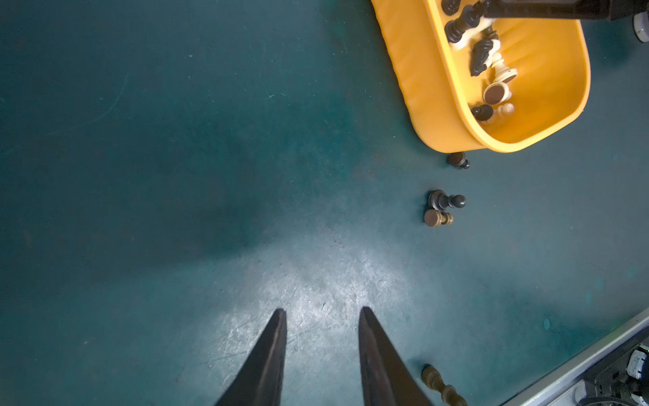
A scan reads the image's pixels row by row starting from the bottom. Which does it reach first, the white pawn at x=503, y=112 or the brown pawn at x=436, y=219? the brown pawn
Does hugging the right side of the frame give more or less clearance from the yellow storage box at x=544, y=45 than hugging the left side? less
